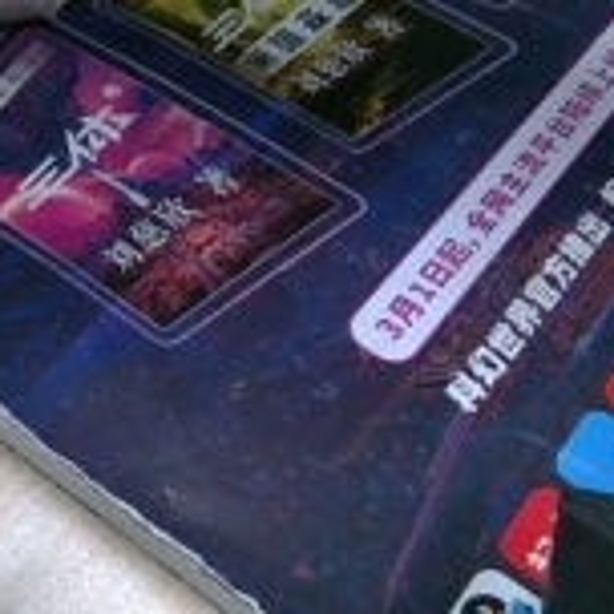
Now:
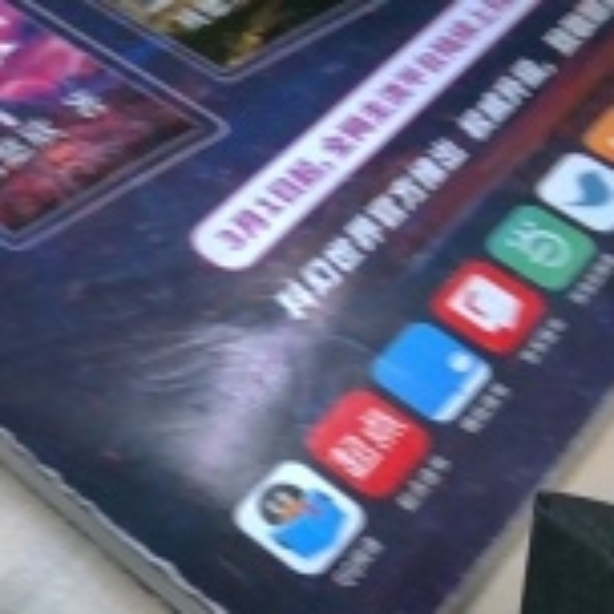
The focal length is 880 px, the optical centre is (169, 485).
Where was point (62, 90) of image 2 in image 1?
[191, 166]
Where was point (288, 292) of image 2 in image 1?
[456, 384]
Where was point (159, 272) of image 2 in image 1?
[320, 366]
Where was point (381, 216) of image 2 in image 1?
[538, 297]
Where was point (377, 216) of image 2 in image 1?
[534, 298]
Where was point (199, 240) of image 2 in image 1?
[357, 330]
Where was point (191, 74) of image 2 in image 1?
[321, 144]
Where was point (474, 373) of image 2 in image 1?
out of view
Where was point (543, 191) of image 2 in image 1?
out of view
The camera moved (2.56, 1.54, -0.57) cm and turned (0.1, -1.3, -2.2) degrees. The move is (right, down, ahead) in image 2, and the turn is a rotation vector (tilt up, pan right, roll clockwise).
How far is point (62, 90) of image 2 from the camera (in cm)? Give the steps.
Match in image 1: (191, 166)
Lens distortion: small
With the camera's turn undone = (191, 166) rotated by (-0.1, 1.3, 2.2) degrees = (223, 169)
Disparity in x = 223 − 62 = 161 px
Pixels from centre = 223 − 169 = 54 px
Depth = (focal length × move right − pixels from centre × move ahead) ÷ disparity = (880 × 2.56 − 54 × (-0.57)) ÷ 161 = (2252.8 − (-30.78)) ÷ 161 = 2283.58 ÷ 161 = 14.2 cm
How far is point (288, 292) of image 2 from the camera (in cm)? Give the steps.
Match in image 1: (456, 384)
Lens distortion: small
With the camera's turn undone = (456, 384) rotated by (-0.1, 1.3, 2.2) degrees = (482, 396)
Disparity in x = 482 − 288 = 194 px
Pixels from centre = 482 − 169 = 313 px
Depth = (focal length × move right − pixels from centre × move ahead) ÷ disparity = (880 × 2.56 − 313 × (-0.57)) ÷ 194 = (2252.8 − (-178.41)) ÷ 194 = 2431.21 ÷ 194 = 12.5 cm
